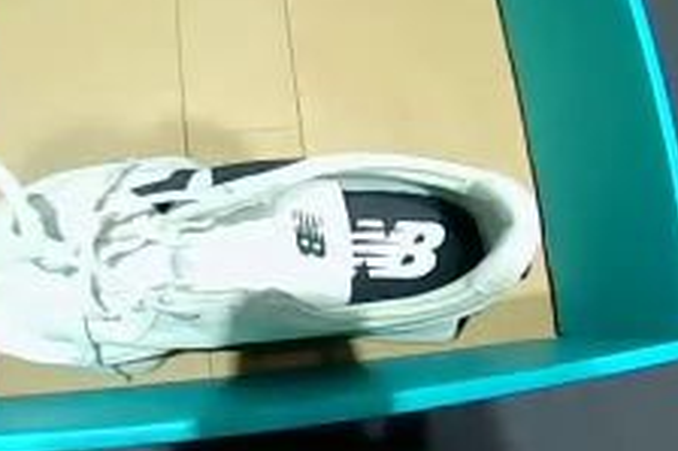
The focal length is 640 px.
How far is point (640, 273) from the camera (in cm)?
29.6
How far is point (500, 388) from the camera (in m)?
0.236
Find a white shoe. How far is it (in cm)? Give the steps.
Pixel: (240, 258)
Endpoints: (240, 172), (243, 348)
Apparent span = sqrt((243 - 240)**2 + (348 - 172)**2) = 176 px
Actual span ~ 7.5 cm
Depth = focal length * actual span / apparent span = 640 * 7.5 / 176 = 27.3 cm
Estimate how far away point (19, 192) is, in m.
0.242
